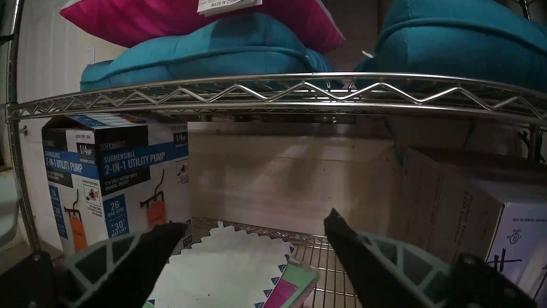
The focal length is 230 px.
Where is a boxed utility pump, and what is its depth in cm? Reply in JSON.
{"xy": [116, 168], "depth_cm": 37.8}
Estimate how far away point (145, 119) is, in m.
0.451
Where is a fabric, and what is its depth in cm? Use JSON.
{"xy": [248, 43], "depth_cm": 21.7}
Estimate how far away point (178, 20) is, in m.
0.297
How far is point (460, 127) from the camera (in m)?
0.506
